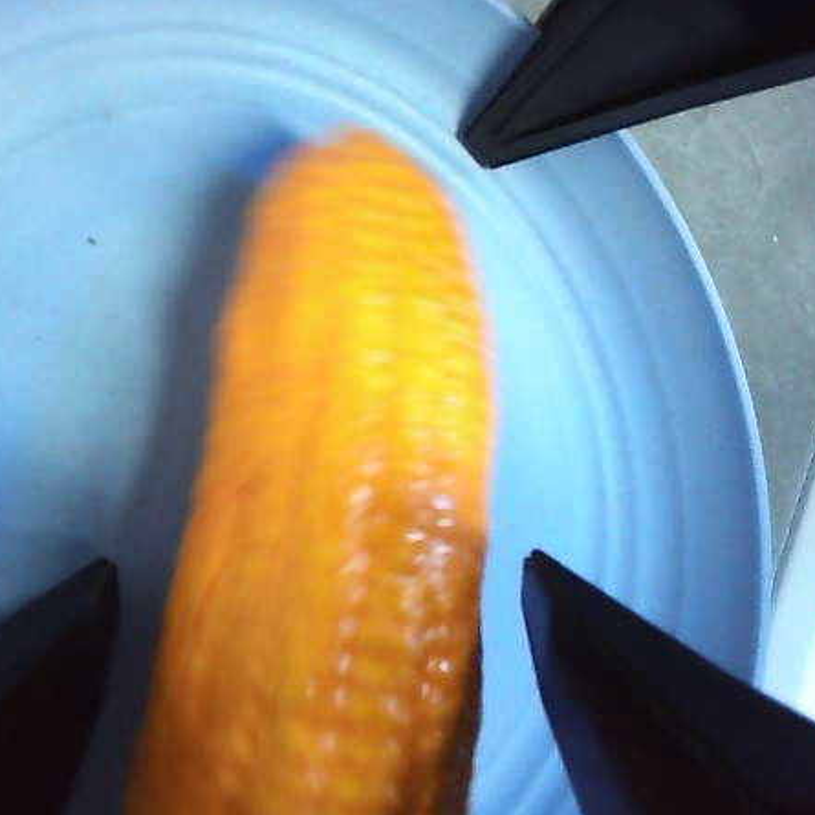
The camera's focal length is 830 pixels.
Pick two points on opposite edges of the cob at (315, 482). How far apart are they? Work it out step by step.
True span ≈ 4.2 cm
Endpoints: (201, 467), (488, 505)
Apparent span = √((488 - 201)² + (505 - 467)²) = 290 px
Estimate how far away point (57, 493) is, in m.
0.14
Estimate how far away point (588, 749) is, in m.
0.10
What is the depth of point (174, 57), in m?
0.15
